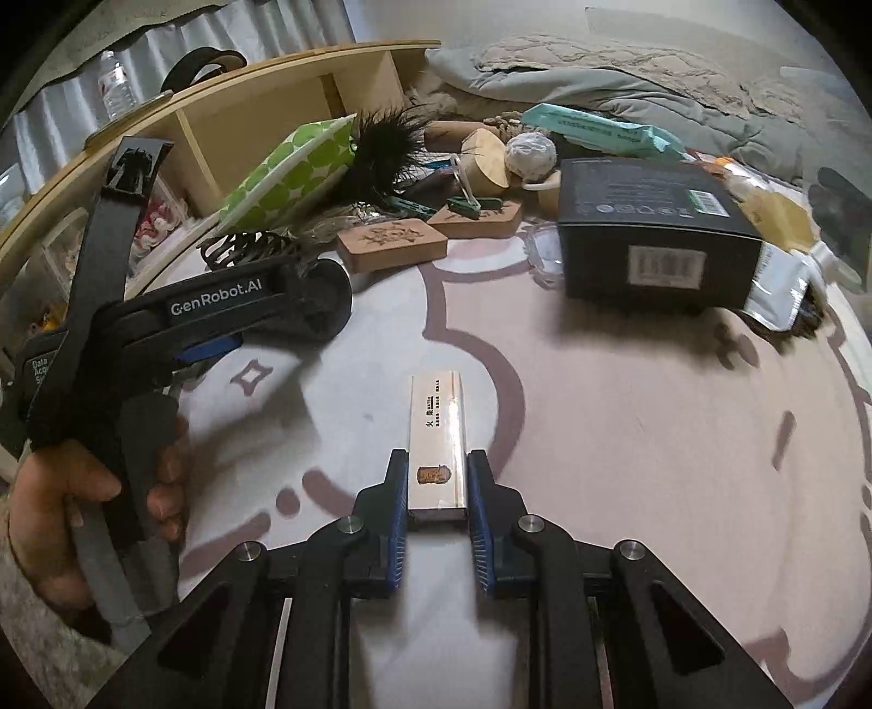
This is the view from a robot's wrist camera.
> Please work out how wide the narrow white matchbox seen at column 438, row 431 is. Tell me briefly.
The width of the narrow white matchbox seen at column 438, row 431 is 0.8 in.
